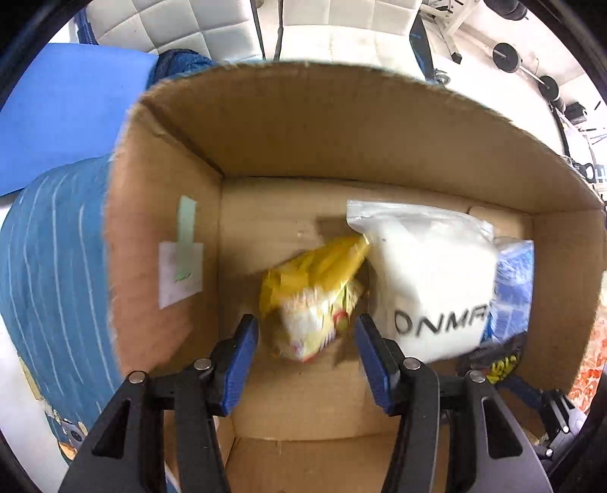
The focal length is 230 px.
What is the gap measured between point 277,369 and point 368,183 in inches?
6.23

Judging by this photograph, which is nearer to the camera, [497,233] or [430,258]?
[430,258]

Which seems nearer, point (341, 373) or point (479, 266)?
point (479, 266)

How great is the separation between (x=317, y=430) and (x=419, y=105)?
0.812ft

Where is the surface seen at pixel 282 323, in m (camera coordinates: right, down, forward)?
(-0.011, 0.031, 0.107)

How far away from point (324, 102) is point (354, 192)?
96 mm

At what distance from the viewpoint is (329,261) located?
11.1 cm

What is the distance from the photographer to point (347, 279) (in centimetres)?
11.0

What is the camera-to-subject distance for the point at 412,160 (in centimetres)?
11.1

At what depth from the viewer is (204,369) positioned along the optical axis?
71 millimetres

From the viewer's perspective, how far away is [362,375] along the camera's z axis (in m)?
0.174

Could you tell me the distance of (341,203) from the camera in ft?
0.527

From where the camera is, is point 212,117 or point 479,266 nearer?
point 212,117

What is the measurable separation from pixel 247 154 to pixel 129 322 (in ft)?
0.326

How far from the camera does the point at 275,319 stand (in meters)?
0.109

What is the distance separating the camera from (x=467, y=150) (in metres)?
0.085

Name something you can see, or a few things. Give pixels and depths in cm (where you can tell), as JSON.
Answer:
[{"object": "yellow snack bag", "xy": [314, 292], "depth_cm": 10.5}, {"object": "cardboard box", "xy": [341, 125], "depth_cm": 8.4}, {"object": "blue striped cloth", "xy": [49, 265]}, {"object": "white pouch", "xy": [428, 273], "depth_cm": 11.3}, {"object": "blue mat", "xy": [68, 110]}]

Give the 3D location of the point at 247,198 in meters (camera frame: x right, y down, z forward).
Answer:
(-0.041, -0.042, 0.157)
